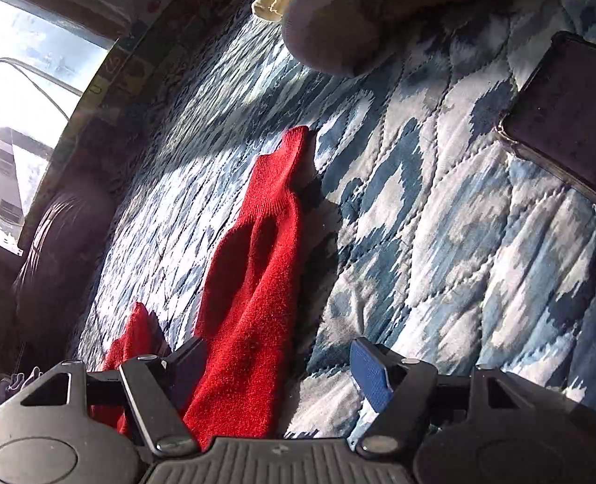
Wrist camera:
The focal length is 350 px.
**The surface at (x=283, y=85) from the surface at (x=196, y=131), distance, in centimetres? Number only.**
32

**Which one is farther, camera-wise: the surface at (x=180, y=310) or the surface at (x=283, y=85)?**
surface at (x=283, y=85)

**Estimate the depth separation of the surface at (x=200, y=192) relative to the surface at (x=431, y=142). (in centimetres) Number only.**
27

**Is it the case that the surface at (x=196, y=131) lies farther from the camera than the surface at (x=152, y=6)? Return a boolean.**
false

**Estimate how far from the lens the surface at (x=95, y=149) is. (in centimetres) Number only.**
150

